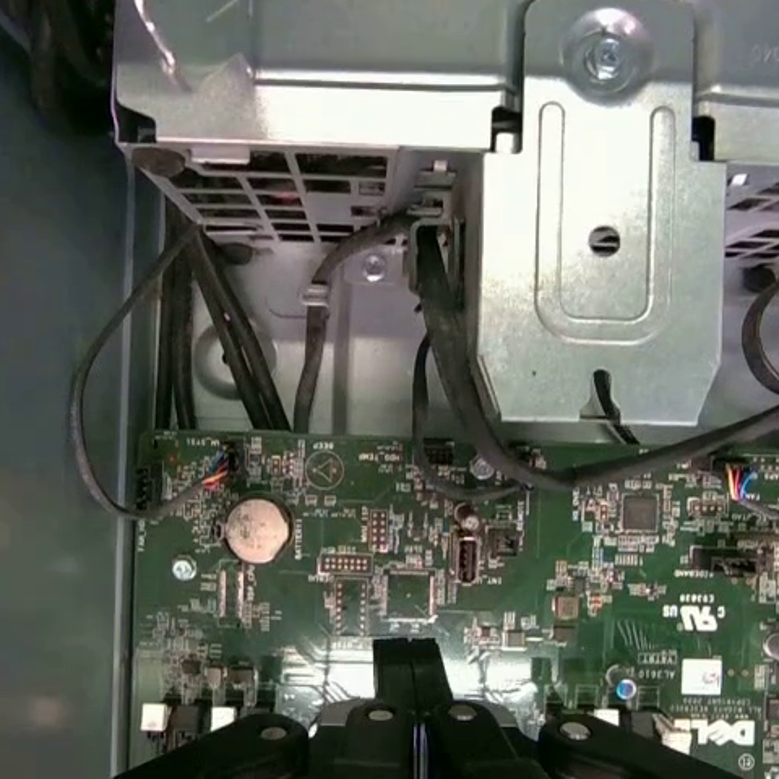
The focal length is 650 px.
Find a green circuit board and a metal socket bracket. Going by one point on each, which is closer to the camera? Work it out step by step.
Green circuit board: pixel (559, 599), depth ≈ 20.5 cm
Metal socket bracket: pixel (594, 244), depth ≈ 12.5 cm
Compare the depths: 12.5 < 20.5
Closer: metal socket bracket
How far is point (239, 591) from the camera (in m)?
0.206
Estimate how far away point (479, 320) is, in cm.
12.6
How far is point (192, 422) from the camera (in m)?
0.218
